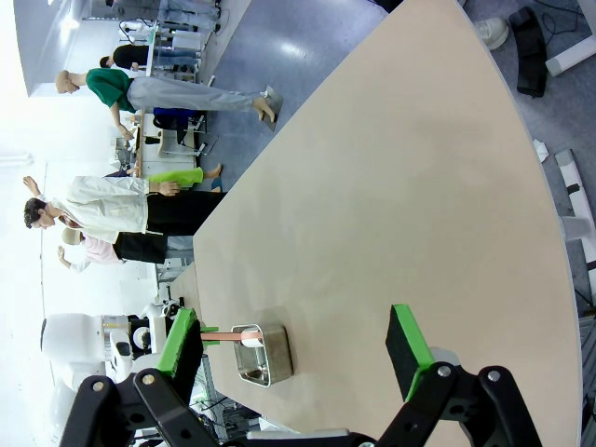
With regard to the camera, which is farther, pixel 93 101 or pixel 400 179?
pixel 93 101

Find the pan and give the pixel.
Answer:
[263, 354]

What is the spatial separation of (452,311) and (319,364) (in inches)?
11.18

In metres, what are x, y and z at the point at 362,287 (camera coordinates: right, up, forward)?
(0.087, -0.078, 0.451)

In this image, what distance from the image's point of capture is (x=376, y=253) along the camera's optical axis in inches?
16.84

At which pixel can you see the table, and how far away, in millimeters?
[391, 186], 403 millimeters

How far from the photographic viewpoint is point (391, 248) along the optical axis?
0.41 m

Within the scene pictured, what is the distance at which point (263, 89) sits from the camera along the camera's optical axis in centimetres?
266.7

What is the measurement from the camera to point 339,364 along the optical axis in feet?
1.63

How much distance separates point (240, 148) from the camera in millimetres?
3232

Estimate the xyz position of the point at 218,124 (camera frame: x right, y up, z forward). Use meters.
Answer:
(-0.972, 1.278, 3.870)

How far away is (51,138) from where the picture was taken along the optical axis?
13.642 feet

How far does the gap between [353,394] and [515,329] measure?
28.2 cm

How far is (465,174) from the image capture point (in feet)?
1.03

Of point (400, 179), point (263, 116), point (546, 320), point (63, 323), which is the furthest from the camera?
point (263, 116)

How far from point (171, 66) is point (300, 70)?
282.8cm

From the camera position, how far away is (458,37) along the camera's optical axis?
0.30m

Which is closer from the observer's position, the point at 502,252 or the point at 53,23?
the point at 502,252

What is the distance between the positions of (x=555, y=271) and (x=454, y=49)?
0.819 feet
